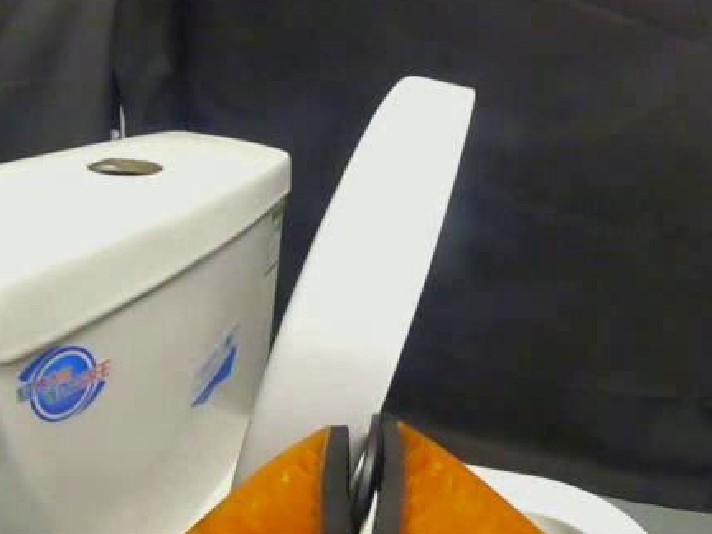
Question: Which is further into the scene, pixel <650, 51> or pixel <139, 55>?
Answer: Pixel <139, 55>, it's more distant.

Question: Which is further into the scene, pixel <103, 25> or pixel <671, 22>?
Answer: Pixel <103, 25>, it's more distant.

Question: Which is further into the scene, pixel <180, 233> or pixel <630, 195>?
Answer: Pixel <630, 195>, it's more distant.

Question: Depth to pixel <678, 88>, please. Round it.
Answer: The camera is 32 inches from pixel <678, 88>.

